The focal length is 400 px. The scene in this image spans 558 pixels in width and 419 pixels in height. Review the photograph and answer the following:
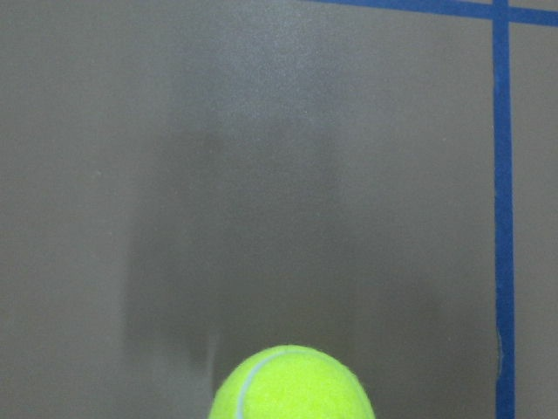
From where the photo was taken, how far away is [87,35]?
0.730 ft

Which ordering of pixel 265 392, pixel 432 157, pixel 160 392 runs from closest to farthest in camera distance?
pixel 265 392
pixel 160 392
pixel 432 157

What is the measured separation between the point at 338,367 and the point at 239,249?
8.1 centimetres

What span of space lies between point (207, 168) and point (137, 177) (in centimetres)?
3.7

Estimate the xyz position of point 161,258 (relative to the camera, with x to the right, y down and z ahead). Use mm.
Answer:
(-59, 26, 207)

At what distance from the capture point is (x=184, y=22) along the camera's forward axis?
8.92 inches

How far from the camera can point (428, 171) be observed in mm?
221

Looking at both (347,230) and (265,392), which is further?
(347,230)

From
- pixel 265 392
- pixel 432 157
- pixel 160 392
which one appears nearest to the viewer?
pixel 265 392

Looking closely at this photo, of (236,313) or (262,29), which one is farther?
(262,29)

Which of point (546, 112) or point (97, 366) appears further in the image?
point (546, 112)

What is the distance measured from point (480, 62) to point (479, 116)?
33mm

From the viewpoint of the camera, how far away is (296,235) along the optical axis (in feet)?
0.698

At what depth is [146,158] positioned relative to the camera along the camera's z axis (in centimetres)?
21.4

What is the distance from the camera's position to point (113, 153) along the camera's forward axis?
0.214 m

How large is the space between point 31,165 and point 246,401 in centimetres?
16.4

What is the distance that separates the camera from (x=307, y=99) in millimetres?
224

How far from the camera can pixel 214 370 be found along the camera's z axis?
200 mm

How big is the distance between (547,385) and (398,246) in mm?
103

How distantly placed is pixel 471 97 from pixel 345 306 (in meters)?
0.138

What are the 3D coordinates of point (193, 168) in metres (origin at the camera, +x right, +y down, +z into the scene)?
(-0.045, -0.022, 0.215)

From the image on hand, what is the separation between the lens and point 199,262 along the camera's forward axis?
8.18 inches

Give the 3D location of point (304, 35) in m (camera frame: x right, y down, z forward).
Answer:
(0.015, -0.098, 0.229)
